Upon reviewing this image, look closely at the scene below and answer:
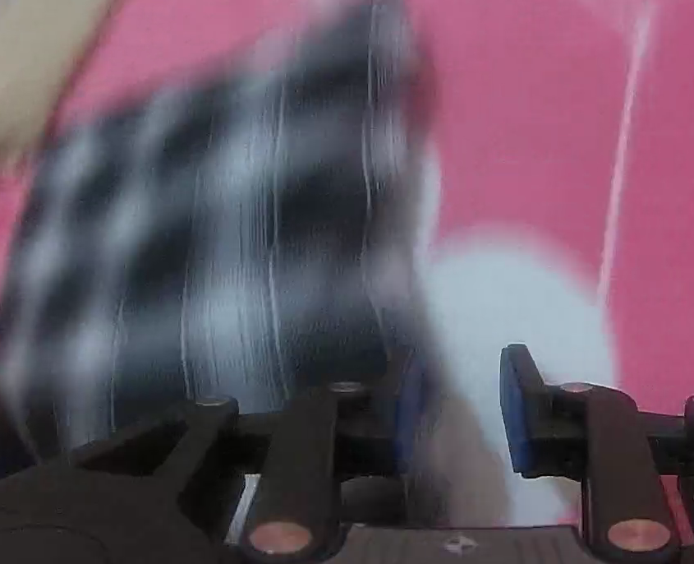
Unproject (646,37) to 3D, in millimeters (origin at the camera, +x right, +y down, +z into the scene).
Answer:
(112, -93, 201)

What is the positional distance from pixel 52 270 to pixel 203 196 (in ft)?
0.31

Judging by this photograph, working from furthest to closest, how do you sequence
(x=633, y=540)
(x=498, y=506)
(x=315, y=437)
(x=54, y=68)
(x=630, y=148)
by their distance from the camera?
(x=54, y=68) > (x=630, y=148) > (x=498, y=506) > (x=315, y=437) > (x=633, y=540)

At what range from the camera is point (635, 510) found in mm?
60

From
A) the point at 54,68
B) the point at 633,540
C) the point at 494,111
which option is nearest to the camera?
the point at 633,540

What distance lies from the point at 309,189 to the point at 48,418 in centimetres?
13.0

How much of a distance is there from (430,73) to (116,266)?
149 millimetres

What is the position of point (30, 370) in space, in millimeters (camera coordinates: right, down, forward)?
(-131, 38, 228)

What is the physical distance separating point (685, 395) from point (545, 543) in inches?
4.27

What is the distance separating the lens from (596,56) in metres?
0.21

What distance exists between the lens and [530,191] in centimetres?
19.6

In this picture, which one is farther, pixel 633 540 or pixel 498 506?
pixel 498 506

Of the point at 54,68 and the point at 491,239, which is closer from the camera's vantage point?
the point at 491,239

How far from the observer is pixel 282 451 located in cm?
8.0

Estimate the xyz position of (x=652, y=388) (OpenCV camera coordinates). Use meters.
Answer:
(0.080, 0.030, 0.148)

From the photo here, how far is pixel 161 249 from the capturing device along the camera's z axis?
213 millimetres

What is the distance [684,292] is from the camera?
0.509 feet

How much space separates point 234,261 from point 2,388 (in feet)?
0.46

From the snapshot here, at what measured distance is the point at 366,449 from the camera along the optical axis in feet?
0.30

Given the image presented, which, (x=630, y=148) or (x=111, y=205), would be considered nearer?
(x=630, y=148)

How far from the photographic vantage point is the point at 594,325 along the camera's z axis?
0.17 meters

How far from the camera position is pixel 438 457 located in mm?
169

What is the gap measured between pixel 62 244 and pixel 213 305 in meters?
0.12
